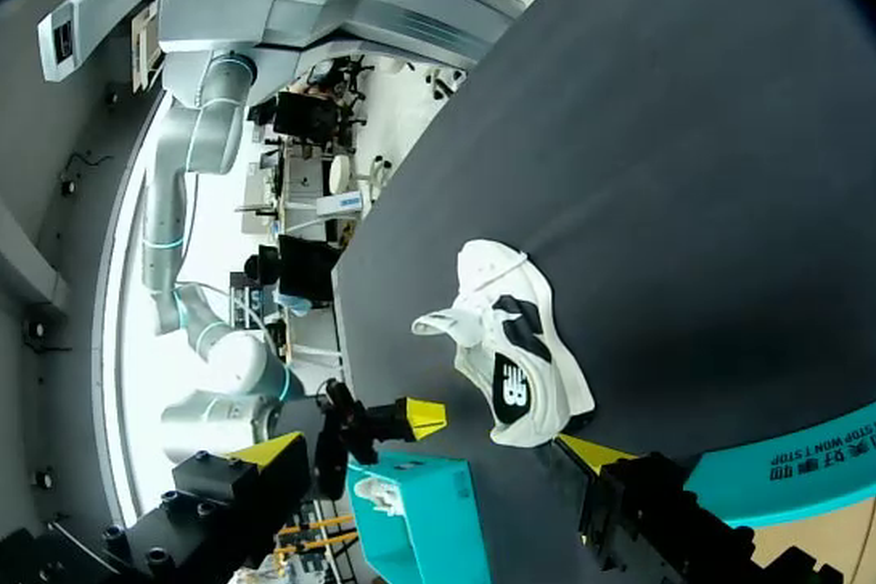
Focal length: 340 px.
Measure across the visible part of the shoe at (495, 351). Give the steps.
Real size ≈ 13.3 cm
Opposite edges: (464, 374), (552, 309)
Size in the image = √((552 − 464)² + (374 − 309)²) = 109 px
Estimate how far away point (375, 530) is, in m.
0.77
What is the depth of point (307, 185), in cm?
330.6
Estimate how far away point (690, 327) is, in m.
0.26
